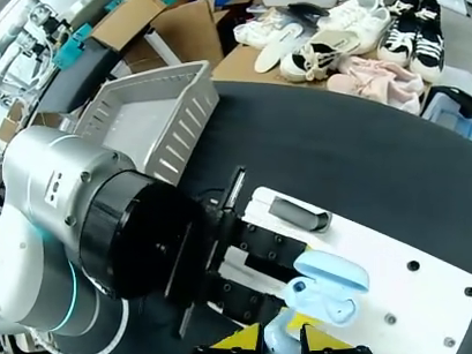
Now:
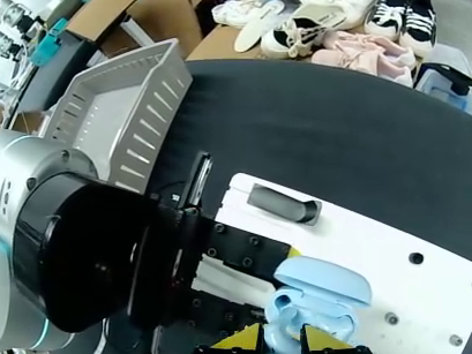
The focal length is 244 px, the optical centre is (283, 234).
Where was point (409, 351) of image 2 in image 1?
[405, 349]
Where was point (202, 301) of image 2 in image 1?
[232, 286]
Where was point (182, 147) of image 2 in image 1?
[208, 160]
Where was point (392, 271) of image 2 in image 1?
[392, 276]
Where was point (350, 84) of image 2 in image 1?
[361, 111]
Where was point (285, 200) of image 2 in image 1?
[301, 211]
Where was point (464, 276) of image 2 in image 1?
[457, 283]
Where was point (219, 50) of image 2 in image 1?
[241, 70]
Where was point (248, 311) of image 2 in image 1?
[268, 298]
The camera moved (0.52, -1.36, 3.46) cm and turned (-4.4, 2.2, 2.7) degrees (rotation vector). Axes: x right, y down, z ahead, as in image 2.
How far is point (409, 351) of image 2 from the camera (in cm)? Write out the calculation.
Match in image 1: (405, 349)
Lens distortion: too large to triangulate
Depth ≈ 19.5 cm
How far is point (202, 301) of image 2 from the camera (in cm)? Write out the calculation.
Match in image 1: (232, 286)
Lens distortion: too large to triangulate
Depth ≈ 12.8 cm
